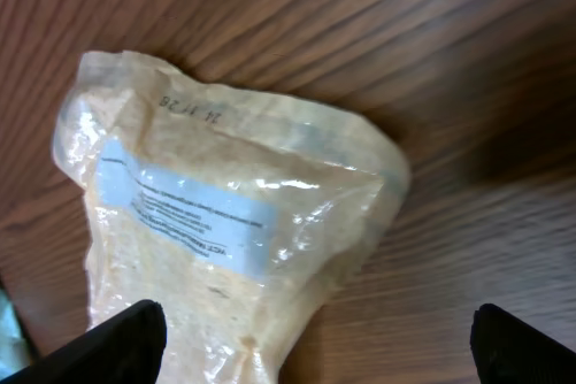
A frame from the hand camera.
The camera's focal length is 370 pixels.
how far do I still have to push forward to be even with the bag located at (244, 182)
about 41 mm
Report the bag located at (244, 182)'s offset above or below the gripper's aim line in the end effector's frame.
21 mm up
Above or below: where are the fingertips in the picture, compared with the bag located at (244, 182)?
below
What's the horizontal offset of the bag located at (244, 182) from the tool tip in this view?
25 mm to the left
